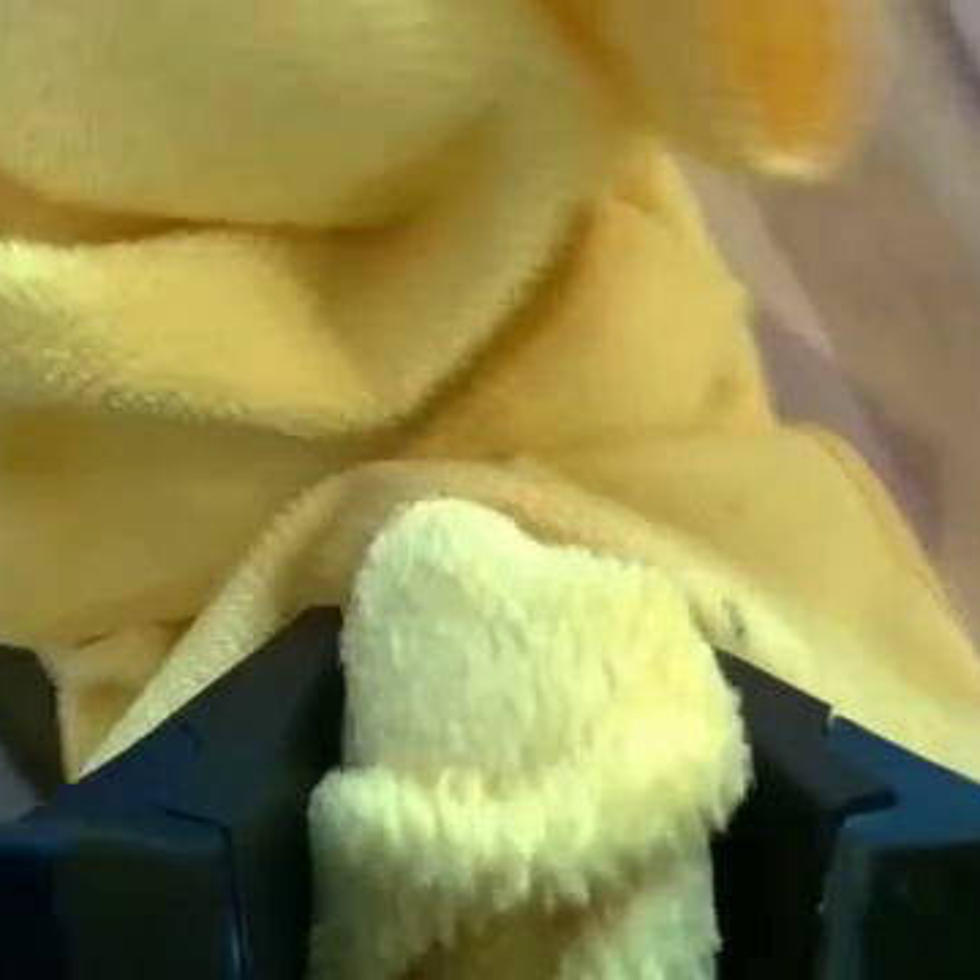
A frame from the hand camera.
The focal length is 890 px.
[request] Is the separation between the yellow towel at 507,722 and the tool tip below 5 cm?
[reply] Yes.
